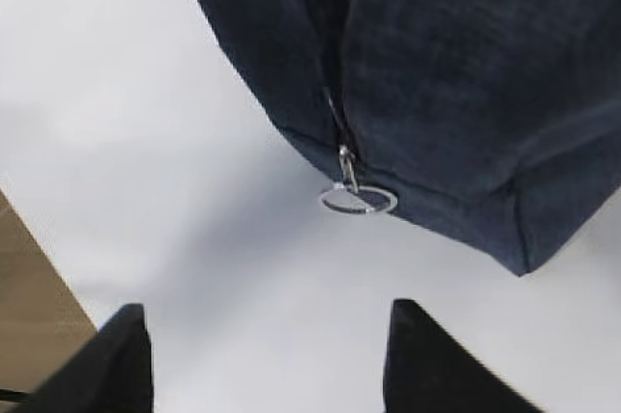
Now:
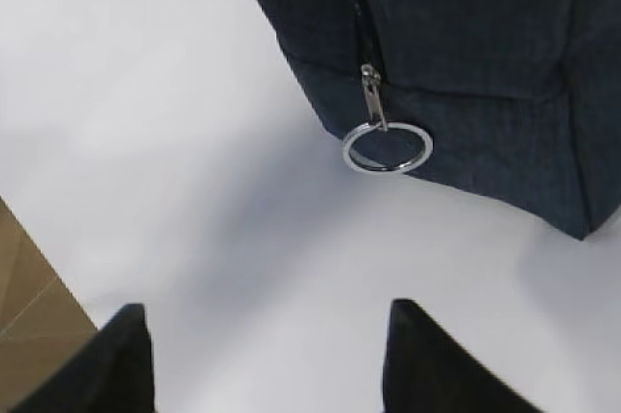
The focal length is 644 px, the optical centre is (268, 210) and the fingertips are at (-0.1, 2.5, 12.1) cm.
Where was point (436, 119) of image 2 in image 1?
[401, 191]
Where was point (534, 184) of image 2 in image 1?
[483, 241]
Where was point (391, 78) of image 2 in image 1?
[364, 160]
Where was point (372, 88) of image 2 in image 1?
[347, 162]
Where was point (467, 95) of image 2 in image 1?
[428, 189]
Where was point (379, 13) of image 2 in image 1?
[355, 126]
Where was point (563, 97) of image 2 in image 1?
[511, 195]
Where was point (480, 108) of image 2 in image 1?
[439, 197]
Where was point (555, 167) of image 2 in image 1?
[500, 238]
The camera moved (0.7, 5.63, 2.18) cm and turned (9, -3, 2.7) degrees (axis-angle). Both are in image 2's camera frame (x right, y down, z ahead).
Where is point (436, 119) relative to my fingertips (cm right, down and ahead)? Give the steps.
Match in image 1: (401, 191)
Lens distortion: small
With the camera's turn undone = (401, 191) rotated by (-9, 3, -2.7) degrees = (439, 286)
Disparity in y = 286 − 119 = 167 px
Pixels from centre = 286 − 210 = 76 px
Depth = (focal length × move down − pixels from centre × move ahead) / disparity = (644 × 5.63 − 76 × 2.18) / 167 = (3625.72 − 165.68) / 167 = 3460.04 / 167 = 20.7 cm
Right of the camera = (x − centre x) × depth / focal length = (436 − 268) × 20.7 / 644 = 5.4 cm
Down from the camera = (y − centre y) × depth / focal length = (119 − 210) × 20.7 / 644 = -2.9 cm
From the fingertips = (right, down, depth) − fingertips = (5.4, -2.9, 20.7) − (-0.1, 2.5, 12.1) = (5.5, -5.4, 8.6) cm
Is that point where the fingertips would close? no
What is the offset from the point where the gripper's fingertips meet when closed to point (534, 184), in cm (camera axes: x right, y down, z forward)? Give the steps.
Match in image 1: (483, 241)
Lens distortion: small
With the camera's turn undone = (483, 241) rotated by (-9, 3, -2.7) degrees = (530, 334)
Disparity in y = 334 − 184 = 150 px
Pixels from centre = 334 − 210 = 124 px
Depth = (focal length × move down − pixels from centre × move ahead) / disparity = (644 × 5.63 − 124 × 2.18) / 150 = (3625.72 − 270.32) / 150 = 3355.4 / 150 = 22.4 cm
Right of the camera = (x − centre x) × depth / focal length = (534 − 268) × 22.4 / 644 = 9.3 cm
Down from the camera = (y − centre y) × depth / focal length = (184 − 210) × 22.4 / 644 = -0.9 cm
From the fingertips = (right, down, depth) − fingertips = (9.3, -0.9, 22.4) − (-0.1, 2.5, 12.1) = (9.4, -3.4, 10.3) cm
Is that point where the fingertips would close? no
